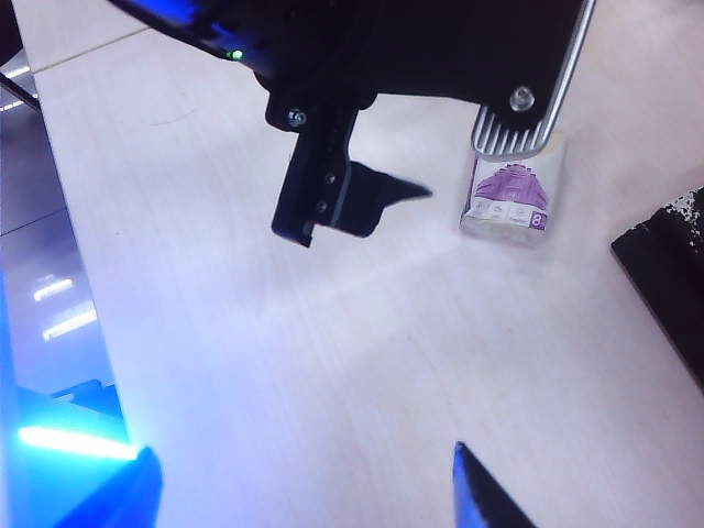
Between the spot at (x=318, y=141) and the packet seen at (x=507, y=198), how much farther out is the latter?
About 11.6 centimeters
